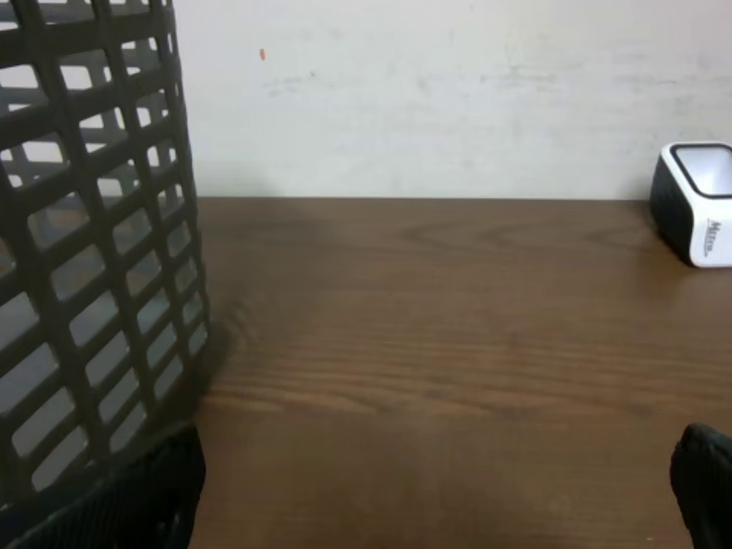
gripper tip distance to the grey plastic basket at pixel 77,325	0.186 meters
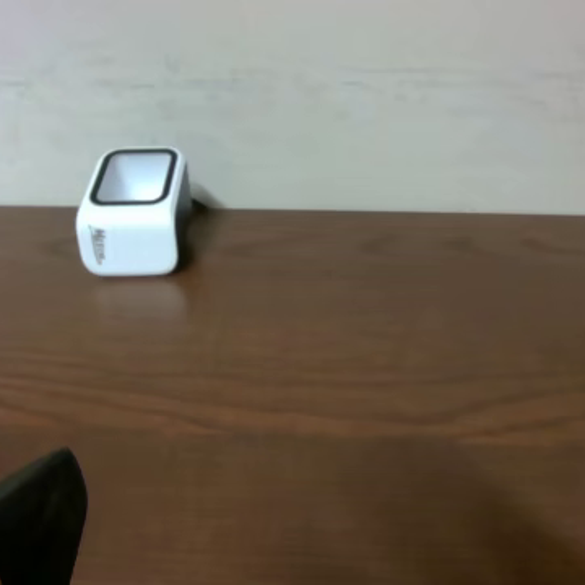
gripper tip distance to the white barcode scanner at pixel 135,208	0.411 meters
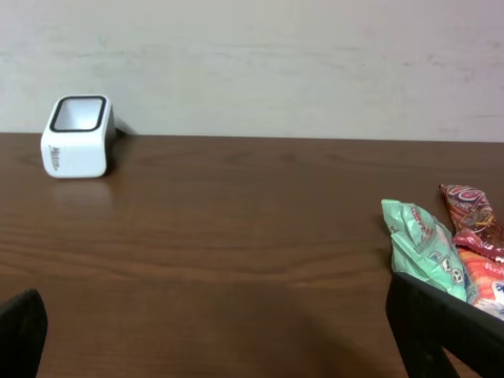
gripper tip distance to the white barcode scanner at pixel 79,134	0.411 meters
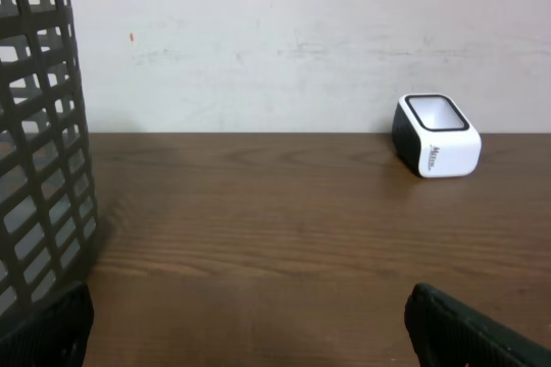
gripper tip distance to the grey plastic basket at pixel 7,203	0.175 meters
